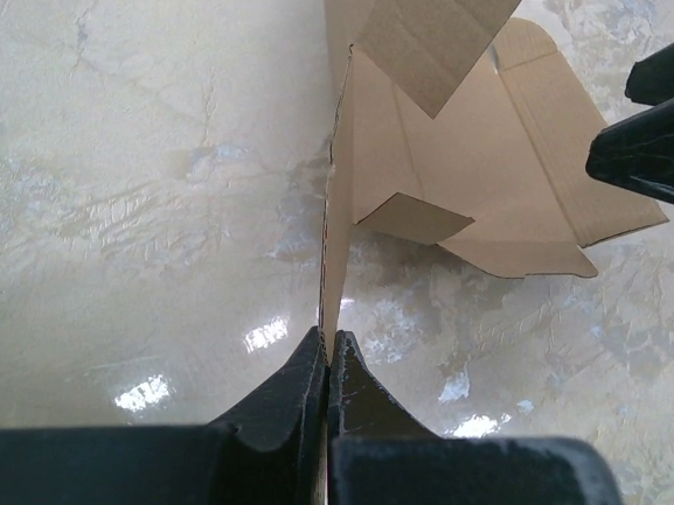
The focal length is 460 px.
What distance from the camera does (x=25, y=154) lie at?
288 millimetres

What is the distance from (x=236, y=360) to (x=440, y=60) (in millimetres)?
195

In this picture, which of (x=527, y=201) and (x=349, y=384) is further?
(x=527, y=201)

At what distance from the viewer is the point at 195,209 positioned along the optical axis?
292 millimetres

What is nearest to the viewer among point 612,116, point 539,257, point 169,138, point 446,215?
point 446,215

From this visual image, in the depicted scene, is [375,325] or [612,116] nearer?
[375,325]

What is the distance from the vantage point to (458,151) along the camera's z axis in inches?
12.07

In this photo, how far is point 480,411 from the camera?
0.277 m

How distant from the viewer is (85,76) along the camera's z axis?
310mm

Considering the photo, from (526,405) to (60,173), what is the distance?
1.070 ft

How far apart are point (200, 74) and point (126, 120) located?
0.060 meters

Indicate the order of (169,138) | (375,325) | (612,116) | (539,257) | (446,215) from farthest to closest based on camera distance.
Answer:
(612,116), (169,138), (375,325), (539,257), (446,215)

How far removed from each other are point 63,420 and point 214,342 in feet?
0.284

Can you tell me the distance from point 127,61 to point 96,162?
0.079 metres

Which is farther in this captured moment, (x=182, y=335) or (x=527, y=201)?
(x=527, y=201)

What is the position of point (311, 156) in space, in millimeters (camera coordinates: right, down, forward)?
(-17, -66, 315)

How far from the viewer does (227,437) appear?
39 millimetres

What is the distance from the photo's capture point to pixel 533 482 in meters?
0.030

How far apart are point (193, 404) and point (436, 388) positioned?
0.471ft

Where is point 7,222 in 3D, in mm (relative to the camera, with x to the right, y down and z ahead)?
(-193, -18, 274)

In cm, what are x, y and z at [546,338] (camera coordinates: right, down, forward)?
(14.0, 5.8, 29.7)

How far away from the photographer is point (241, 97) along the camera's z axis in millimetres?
322

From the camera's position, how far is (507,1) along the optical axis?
0.482 ft
